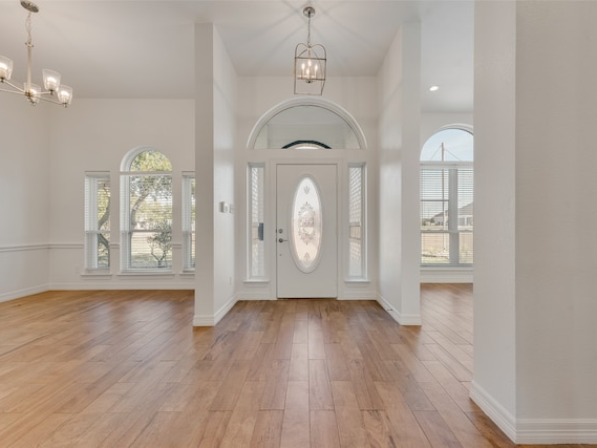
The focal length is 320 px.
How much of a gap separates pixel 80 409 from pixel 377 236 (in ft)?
12.2

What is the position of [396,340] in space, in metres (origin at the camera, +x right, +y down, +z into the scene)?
(0.92, 1.10, 2.98)

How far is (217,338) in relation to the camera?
310 cm

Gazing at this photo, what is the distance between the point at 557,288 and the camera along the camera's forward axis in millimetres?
1523

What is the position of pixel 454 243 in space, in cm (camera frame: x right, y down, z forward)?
(314, 40, 629)

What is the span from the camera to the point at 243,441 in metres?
1.57

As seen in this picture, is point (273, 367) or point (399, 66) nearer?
point (273, 367)

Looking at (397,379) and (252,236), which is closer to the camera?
(397,379)

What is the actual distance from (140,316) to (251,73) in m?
3.60

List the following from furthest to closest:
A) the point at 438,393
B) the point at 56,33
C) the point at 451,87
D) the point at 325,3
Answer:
the point at 451,87 > the point at 56,33 > the point at 325,3 > the point at 438,393

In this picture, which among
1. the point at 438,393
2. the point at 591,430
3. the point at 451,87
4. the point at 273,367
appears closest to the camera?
the point at 591,430

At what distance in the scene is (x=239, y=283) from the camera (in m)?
4.69

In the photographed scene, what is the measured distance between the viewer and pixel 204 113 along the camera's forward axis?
3.47m

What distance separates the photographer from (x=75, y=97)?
551cm

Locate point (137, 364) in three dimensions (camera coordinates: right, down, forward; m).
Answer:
(-1.26, 1.10, 2.53)

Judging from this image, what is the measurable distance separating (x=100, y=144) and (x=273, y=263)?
3.75 meters

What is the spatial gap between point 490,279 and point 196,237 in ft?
9.23

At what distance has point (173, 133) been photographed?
559 cm

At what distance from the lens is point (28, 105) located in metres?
5.21

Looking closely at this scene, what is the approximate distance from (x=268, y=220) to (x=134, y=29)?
110 inches

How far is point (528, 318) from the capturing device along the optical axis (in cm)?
153

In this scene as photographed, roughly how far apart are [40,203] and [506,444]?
676 centimetres

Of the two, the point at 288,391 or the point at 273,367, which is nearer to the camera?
the point at 288,391
